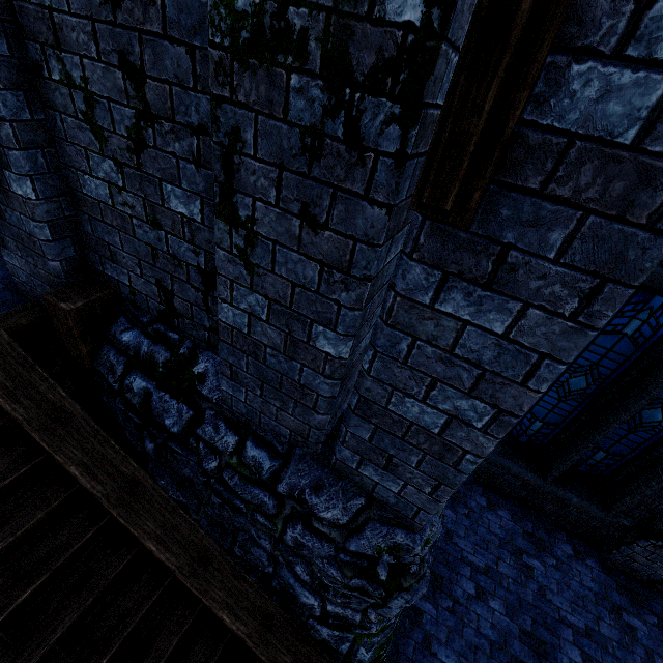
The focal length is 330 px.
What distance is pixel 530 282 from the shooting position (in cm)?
128

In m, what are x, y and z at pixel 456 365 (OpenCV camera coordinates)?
(0.61, 0.16, 1.62)

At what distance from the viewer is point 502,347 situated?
1.46 metres

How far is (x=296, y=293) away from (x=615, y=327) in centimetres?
475

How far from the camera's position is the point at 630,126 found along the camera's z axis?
0.96 meters

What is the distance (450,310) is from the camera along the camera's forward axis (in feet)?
4.89

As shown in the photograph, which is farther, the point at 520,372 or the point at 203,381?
the point at 203,381

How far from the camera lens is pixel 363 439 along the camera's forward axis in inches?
87.9

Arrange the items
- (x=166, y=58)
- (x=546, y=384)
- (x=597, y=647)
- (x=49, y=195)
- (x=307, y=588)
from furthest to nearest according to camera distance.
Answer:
(x=597, y=647) → (x=307, y=588) → (x=49, y=195) → (x=166, y=58) → (x=546, y=384)

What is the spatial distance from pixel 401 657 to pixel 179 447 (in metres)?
4.03

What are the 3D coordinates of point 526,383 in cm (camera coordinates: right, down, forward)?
(88, 24, 149)

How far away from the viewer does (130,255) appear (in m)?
2.92

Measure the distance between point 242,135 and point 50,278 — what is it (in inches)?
114

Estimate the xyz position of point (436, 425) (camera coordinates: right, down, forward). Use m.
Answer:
(0.59, 0.53, 1.87)

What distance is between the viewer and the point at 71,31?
6.67 feet

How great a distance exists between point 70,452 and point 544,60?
386 centimetres

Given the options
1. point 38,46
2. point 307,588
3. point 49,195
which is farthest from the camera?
point 307,588

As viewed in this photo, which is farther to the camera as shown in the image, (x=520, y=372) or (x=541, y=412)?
(x=541, y=412)

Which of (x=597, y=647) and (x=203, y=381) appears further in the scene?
(x=597, y=647)

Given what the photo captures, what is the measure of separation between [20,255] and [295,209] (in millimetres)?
3362

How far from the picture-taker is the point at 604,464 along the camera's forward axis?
18.0 feet

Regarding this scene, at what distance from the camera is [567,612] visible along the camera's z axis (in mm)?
4988

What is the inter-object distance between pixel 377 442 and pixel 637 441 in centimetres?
529
